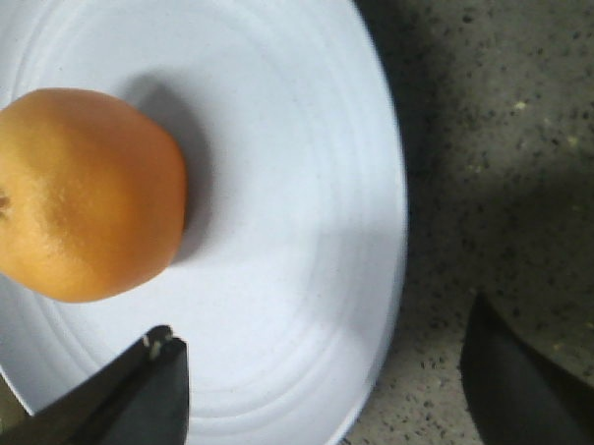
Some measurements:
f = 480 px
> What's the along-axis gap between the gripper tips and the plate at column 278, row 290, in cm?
6.1cm
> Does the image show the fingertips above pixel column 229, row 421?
yes
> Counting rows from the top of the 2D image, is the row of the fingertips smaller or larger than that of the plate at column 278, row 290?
larger
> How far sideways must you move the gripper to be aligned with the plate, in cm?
1.6cm left
